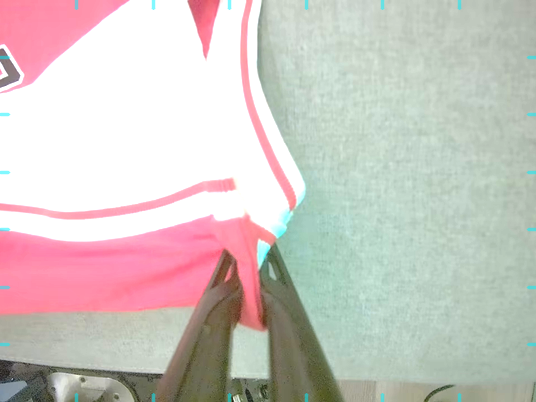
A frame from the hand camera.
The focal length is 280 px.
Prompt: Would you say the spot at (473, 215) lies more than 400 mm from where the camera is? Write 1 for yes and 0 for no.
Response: 0

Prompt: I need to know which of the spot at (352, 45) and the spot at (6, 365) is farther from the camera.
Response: the spot at (6, 365)

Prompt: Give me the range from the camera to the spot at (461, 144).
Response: 155 mm

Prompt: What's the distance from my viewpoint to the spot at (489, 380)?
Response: 166 mm

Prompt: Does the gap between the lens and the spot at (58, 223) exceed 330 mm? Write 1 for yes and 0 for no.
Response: 0

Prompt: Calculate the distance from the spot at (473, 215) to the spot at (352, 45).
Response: 112 mm

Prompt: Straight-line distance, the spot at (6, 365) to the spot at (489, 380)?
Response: 350 mm

